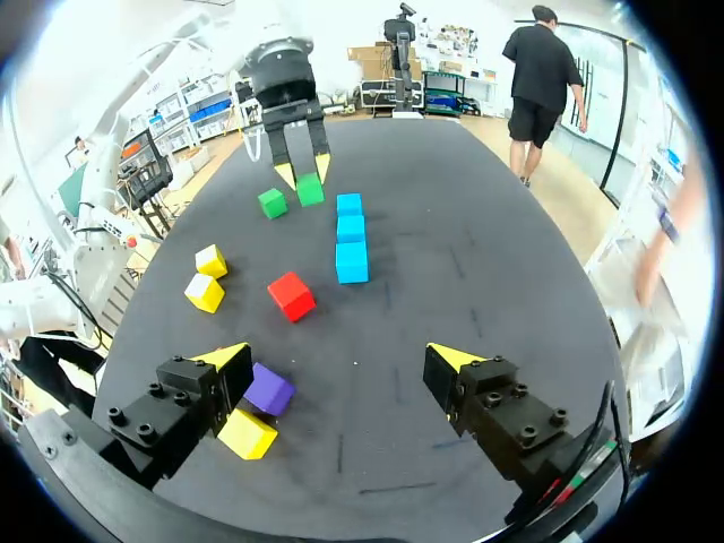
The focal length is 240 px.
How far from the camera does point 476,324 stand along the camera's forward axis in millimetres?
197

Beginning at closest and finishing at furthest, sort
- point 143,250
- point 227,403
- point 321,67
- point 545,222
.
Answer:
1. point 227,403
2. point 545,222
3. point 143,250
4. point 321,67

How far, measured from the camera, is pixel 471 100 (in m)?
2.992

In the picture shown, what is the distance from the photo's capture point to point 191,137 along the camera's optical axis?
3.329 meters

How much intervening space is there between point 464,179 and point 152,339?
534 millimetres

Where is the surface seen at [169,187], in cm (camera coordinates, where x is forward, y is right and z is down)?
(236.0, -231.5, -99.8)

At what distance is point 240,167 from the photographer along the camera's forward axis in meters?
0.494

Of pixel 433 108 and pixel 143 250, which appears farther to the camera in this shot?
pixel 433 108

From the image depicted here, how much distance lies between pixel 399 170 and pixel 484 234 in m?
0.197

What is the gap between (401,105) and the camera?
2.059 meters

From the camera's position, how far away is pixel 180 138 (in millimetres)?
3354

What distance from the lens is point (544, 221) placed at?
0.909ft

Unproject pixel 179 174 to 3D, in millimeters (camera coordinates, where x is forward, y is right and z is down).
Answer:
(2282, -2083, -1107)

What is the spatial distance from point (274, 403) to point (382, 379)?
0.088 metres

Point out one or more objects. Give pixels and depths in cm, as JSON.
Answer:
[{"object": "yellow cube", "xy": [247, 432], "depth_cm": 12.7}, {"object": "purple cube", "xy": [269, 390], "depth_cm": 15.1}]

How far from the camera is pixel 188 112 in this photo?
307.1 cm

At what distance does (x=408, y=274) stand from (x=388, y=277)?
2.2 cm

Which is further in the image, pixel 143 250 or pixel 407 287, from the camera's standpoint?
pixel 143 250
